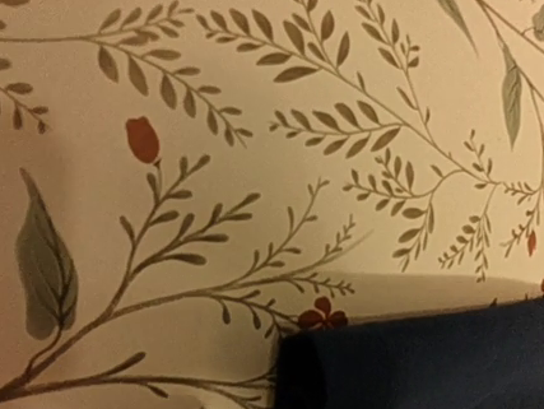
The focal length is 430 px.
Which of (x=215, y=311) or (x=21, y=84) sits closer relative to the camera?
(x=21, y=84)

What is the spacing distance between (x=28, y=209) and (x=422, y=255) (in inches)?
4.20

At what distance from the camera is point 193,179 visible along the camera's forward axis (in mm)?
93

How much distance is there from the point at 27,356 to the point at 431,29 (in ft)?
0.461

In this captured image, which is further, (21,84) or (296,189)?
(296,189)

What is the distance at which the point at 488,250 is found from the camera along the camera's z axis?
0.143 m

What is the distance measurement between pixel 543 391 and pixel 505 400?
0.036 meters

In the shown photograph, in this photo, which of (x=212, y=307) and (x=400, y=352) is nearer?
(x=212, y=307)

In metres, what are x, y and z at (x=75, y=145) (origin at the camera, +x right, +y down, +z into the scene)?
(-0.039, -0.012, 0.081)

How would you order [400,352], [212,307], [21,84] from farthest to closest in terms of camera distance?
[400,352], [212,307], [21,84]

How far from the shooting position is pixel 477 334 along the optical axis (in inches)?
5.25

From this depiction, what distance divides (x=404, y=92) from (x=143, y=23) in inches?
2.93

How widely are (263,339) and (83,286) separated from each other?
4.4cm

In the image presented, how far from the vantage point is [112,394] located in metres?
0.085

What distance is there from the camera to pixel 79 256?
3.23 inches

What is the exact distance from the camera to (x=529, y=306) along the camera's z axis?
15.3 centimetres

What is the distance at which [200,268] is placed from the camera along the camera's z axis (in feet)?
0.309

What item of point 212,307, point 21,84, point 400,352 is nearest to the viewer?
point 21,84

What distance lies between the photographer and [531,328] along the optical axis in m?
0.152

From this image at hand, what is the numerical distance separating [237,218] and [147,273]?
2.4cm

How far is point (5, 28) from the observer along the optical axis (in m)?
0.072

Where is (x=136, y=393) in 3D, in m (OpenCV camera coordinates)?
(-0.031, 0.041, 0.088)

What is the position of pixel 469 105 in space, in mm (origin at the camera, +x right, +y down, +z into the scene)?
(66, -34, 134)
